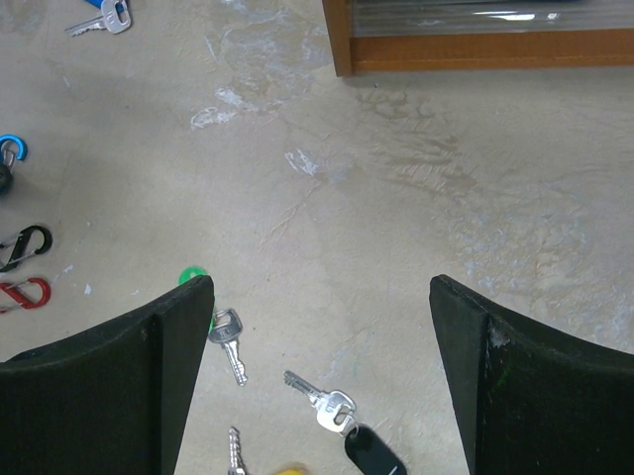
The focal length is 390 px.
Query: Project the centers of the silver key @ (x=228, y=329) and the black tag @ (x=369, y=452) onto the image's horizontal axis. Which end of the resulting interval, left or right, comes from the black tag @ (x=369, y=452)?
Result: right
Query: If the robot must leave behind whichever item appears nearer the bottom of the photo, which of the silver key @ (x=228, y=329) or the black tag @ (x=369, y=452) does it take?
Result: the silver key
Query: Is the x-value of the black tag @ (x=369, y=452) larger than that of the silver key @ (x=228, y=329) in the image?
Result: yes
Query: If paint floods the photo upward from the bottom, does the black tag @ (x=369, y=452) stay clear of it longer than the silver key @ (x=228, y=329)?
Result: no
